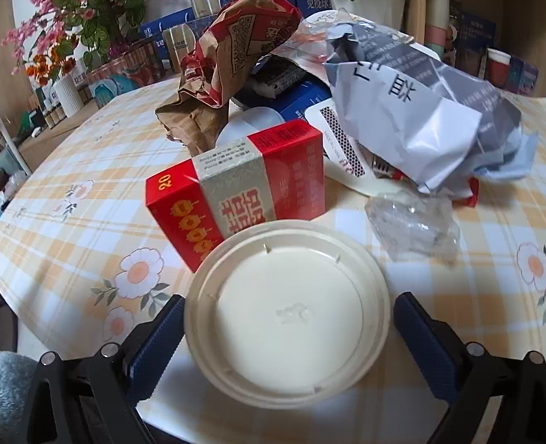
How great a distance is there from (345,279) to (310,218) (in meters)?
0.047

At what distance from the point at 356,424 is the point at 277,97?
0.211m

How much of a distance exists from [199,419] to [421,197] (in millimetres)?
155

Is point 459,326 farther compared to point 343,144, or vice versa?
point 343,144

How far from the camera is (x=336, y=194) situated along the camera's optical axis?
16.4 centimetres

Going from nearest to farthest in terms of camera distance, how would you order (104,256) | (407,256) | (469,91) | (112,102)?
(469,91), (407,256), (104,256), (112,102)

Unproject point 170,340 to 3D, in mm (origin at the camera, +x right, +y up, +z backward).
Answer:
(-43, -48, -90)

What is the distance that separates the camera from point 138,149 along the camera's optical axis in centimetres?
26.2

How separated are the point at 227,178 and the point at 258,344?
0.247 ft

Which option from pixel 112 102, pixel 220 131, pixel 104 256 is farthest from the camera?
pixel 112 102

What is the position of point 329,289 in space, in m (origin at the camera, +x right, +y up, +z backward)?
(0.027, -0.032, -0.117)

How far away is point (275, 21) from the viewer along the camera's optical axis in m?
0.140

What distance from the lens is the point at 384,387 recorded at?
8.5cm

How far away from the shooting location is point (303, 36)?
19.0cm

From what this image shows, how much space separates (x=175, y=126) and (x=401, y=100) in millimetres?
168

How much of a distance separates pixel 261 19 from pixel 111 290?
8.16 inches

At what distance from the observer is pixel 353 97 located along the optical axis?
0.369ft

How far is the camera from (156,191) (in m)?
0.105

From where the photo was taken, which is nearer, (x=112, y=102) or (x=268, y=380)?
(x=268, y=380)

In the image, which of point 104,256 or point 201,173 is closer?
point 201,173

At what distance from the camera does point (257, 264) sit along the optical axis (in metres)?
0.130

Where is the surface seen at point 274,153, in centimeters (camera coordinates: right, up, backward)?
(0.0, 3.1, -11.1)

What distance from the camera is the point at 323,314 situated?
110mm
